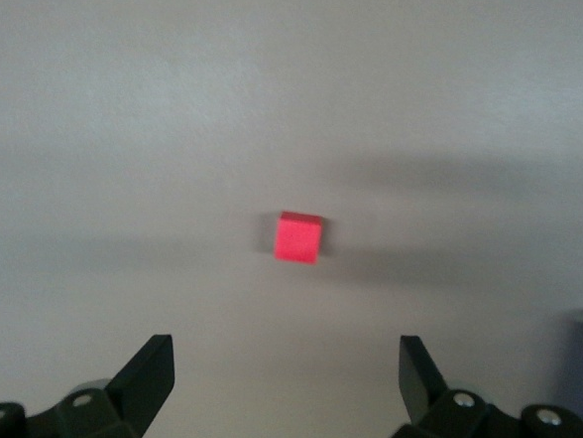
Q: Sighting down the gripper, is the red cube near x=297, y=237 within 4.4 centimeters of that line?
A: Yes.
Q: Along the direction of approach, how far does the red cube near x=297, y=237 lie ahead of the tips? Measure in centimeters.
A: ~14.7 centimeters.
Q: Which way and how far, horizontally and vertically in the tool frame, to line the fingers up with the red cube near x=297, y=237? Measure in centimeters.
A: Left 0.1 centimeters, then up 3.1 centimeters.
